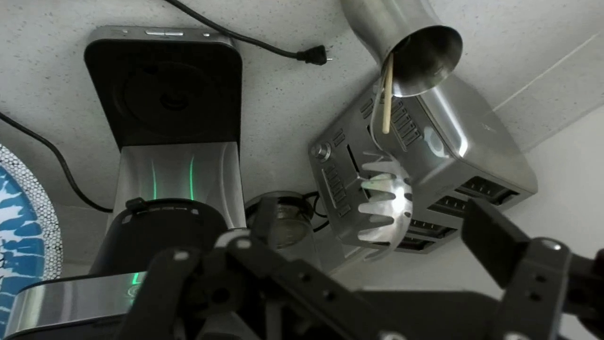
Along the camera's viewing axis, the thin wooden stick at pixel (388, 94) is 33.8 cm out.
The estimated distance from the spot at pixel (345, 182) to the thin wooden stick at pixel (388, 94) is 21.0 cm.
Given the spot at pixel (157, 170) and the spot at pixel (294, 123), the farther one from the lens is the spot at pixel (294, 123).
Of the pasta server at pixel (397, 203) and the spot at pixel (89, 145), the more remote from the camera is the spot at pixel (89, 145).
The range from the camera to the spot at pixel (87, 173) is 56.5 cm.
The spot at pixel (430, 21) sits 30.1 cm from the camera.
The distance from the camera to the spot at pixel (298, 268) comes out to 9.4 cm.
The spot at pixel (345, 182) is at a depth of 52.5 cm.
